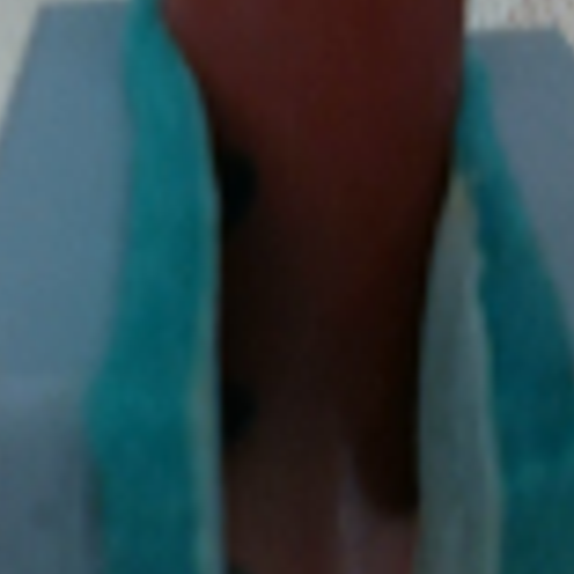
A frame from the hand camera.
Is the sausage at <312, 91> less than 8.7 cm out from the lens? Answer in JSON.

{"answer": true}

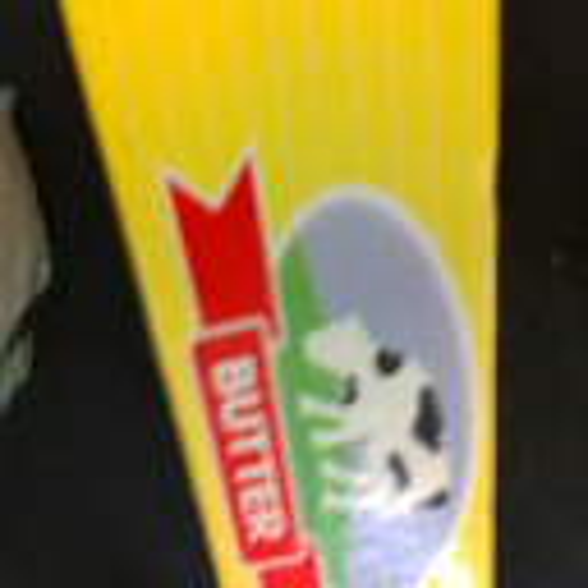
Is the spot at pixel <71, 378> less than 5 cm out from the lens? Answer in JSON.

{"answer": false}

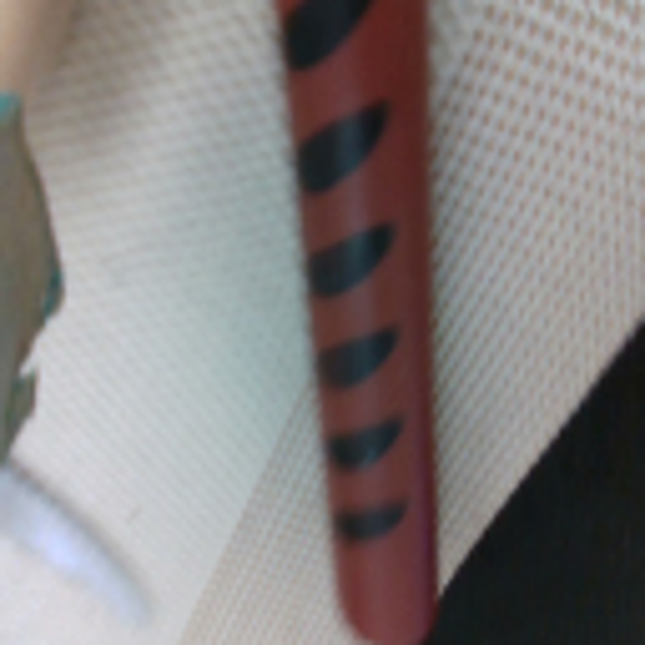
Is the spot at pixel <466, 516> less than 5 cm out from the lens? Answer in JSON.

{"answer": false}

